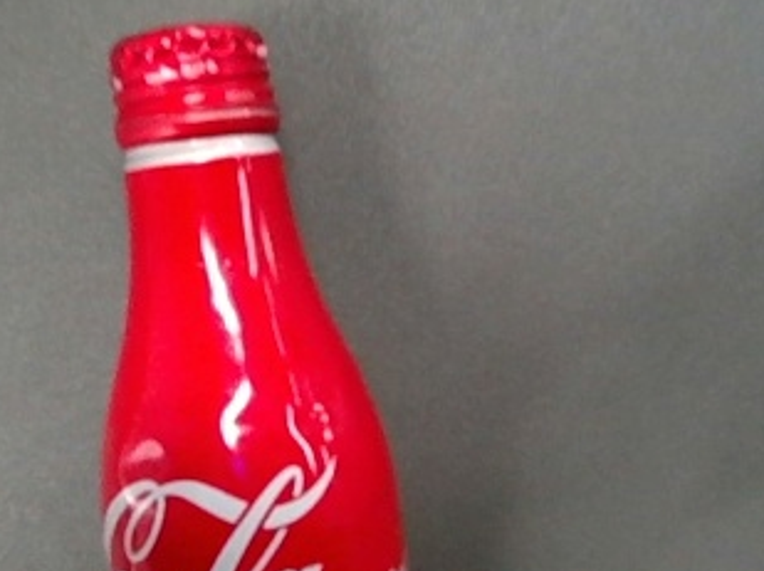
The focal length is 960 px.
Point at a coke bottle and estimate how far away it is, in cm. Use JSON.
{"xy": [253, 532], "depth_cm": 14.3}
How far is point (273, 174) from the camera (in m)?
0.158
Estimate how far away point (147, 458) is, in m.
0.148
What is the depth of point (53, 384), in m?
0.190
